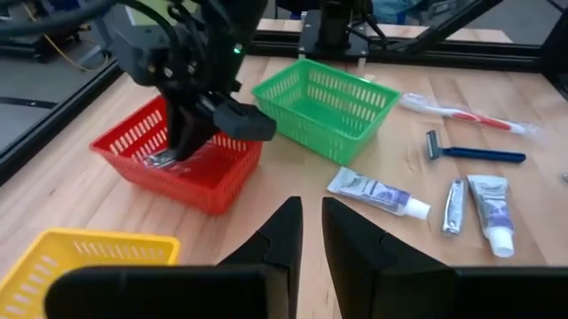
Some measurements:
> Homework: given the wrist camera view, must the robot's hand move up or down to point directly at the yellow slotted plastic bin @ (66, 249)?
down
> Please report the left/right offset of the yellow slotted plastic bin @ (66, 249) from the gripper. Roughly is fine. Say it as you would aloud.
left nineteen centimetres
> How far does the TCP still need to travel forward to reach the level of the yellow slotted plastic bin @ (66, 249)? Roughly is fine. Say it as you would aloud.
nine centimetres
